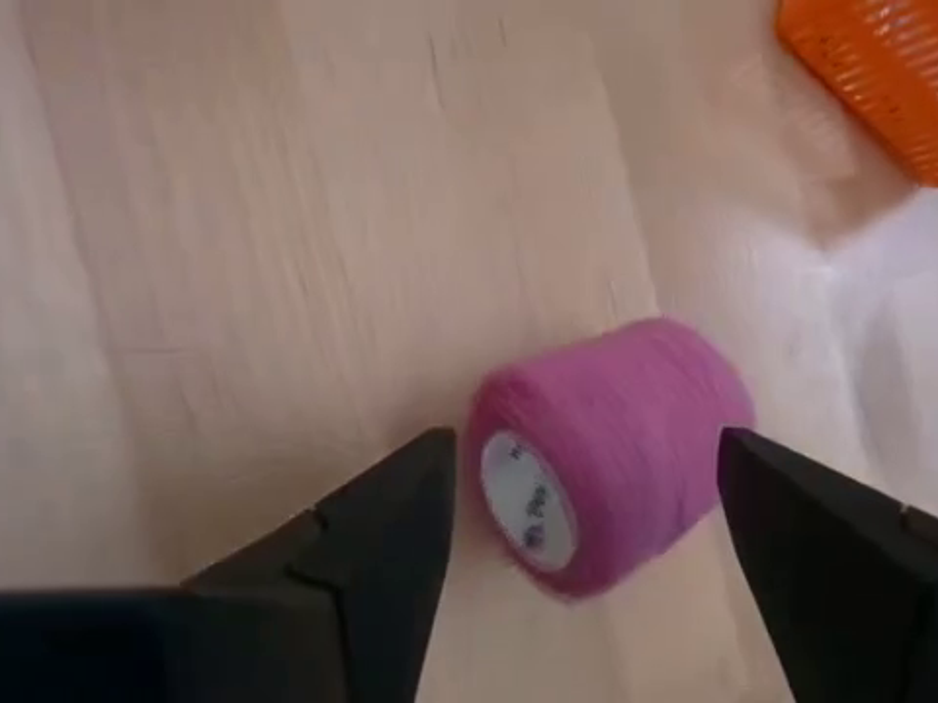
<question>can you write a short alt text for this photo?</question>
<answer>a dark two-fingered gripper reaches for a pink spool-like roll on a pale wooden surface, with part of an orange object in the top right corner.</answer>
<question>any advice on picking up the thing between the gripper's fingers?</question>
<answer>close the fingers gently around its sides so it doesn't roll away or get its wrapping snagged.</answer>
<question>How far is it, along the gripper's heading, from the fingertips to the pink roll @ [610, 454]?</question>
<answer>It's 0.6cm.</answer>
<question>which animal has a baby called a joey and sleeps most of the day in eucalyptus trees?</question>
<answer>that's the koala.</answer>
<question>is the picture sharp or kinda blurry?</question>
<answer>kinda blurry and soft</answer>
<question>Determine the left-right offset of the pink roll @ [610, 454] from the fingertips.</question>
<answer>Just about 0.3cm right.</answer>
